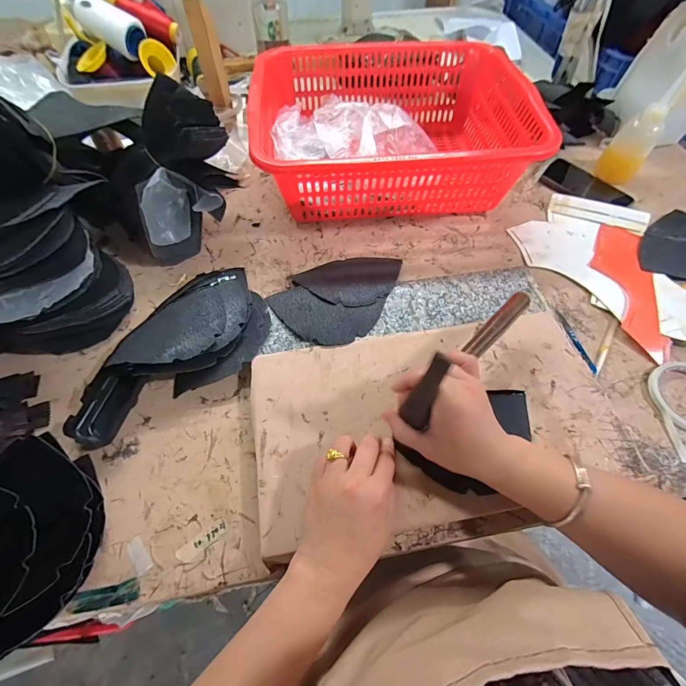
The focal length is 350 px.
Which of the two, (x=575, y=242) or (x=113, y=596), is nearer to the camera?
(x=113, y=596)

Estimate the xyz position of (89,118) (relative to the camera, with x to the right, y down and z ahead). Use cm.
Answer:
(-35.3, -31.3, 48.9)

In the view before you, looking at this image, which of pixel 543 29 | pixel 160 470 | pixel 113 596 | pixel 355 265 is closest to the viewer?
pixel 113 596

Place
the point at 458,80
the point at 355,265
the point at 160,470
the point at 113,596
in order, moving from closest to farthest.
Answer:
the point at 113,596 < the point at 160,470 < the point at 355,265 < the point at 458,80

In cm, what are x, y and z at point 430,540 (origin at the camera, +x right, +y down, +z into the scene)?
(8.7, 19.5, 34.7)

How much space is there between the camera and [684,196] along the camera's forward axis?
2.035ft

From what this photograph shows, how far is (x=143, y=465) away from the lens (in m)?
0.38

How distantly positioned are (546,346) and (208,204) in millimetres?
485

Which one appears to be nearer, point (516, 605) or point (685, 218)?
point (516, 605)

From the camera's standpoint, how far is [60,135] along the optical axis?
463 mm

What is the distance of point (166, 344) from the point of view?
15.86 inches

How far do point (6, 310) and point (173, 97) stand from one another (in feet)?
1.04

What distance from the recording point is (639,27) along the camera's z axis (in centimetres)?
70.0

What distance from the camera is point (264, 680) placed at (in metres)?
0.24

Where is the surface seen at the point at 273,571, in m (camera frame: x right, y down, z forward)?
(-0.064, 0.211, 0.323)

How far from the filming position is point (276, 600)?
0.876 feet

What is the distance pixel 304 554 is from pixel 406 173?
0.47 m

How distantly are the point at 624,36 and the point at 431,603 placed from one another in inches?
42.81

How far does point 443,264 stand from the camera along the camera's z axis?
0.53 metres

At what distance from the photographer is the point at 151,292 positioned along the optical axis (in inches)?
19.69

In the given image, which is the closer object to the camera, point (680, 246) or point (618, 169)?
point (680, 246)

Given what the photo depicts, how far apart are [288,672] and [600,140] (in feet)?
3.05

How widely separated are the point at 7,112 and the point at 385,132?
46.7 centimetres
